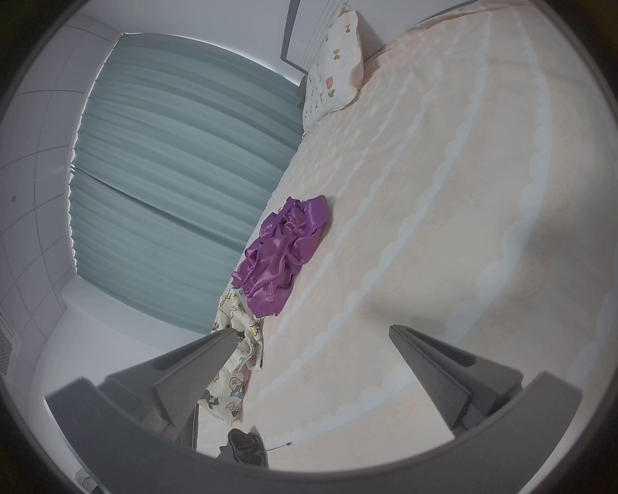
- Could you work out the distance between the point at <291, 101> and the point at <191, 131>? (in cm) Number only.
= 89.2
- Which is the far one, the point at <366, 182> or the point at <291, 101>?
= point at <291, 101>
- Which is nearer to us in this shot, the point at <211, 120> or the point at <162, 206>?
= point at <211, 120>
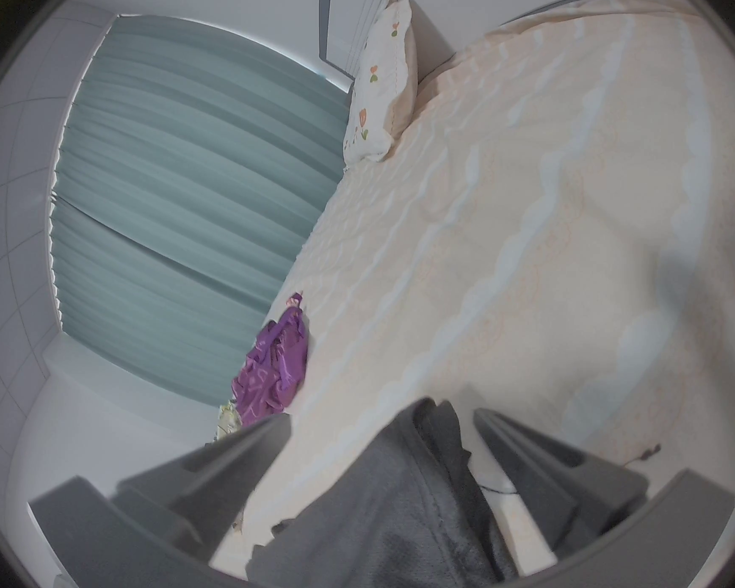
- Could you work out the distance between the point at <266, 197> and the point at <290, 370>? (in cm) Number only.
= 138.6
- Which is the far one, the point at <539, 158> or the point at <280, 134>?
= point at <280, 134>
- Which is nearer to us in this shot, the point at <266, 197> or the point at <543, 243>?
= point at <543, 243>
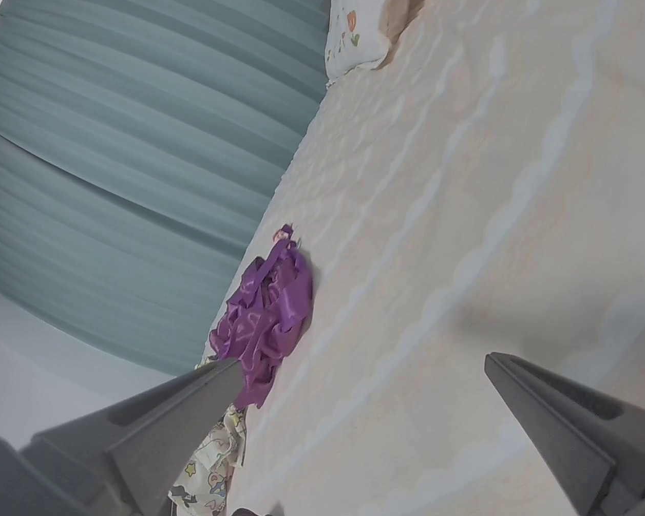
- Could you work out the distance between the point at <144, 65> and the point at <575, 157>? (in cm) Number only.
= 178.3
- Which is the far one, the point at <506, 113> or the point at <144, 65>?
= point at <144, 65>
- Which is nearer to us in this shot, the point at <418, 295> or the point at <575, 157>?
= point at <575, 157>
